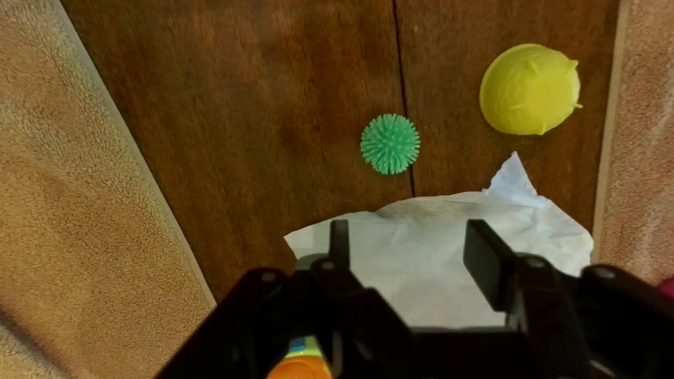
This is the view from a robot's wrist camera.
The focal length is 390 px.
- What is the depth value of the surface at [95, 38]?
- approx. 0.238 meters
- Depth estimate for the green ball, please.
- approx. 0.268 meters
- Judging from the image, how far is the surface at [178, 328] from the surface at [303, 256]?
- approx. 0.123 meters
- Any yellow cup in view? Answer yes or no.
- yes
